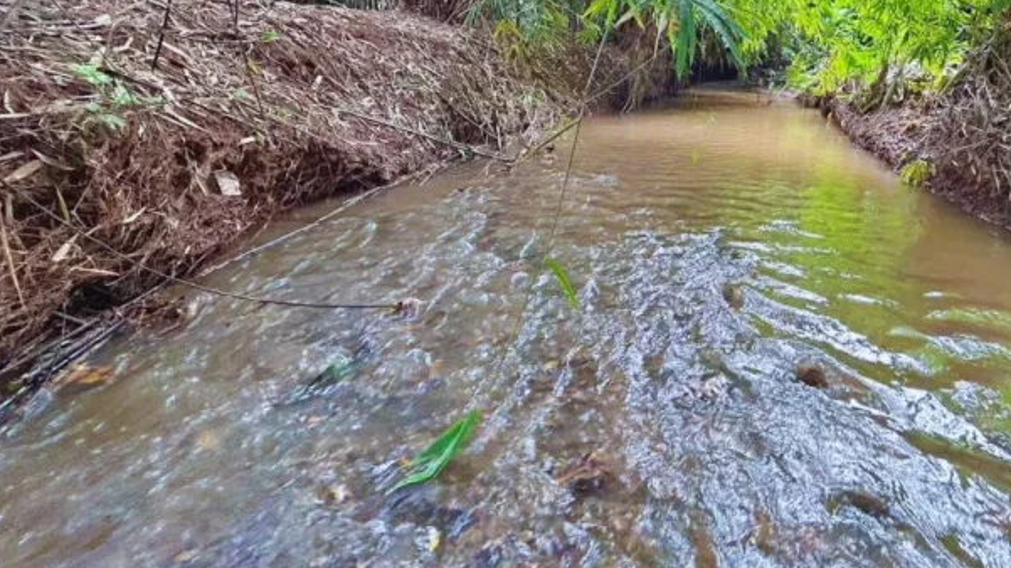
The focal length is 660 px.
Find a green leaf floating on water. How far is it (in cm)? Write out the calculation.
Position in the image: (439, 451)
Edge pixels: (391, 491), (480, 412)
Apparent size = √((480 − 391)² + (491 − 412)²) = 119 px
True size ≈ 15.0 cm
Depth = focal length × true size ÷ apparent size = 660 × 15.0 ÷ 119 = 83.2 cm
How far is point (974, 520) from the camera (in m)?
0.792
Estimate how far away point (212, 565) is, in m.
0.709
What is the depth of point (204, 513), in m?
0.761
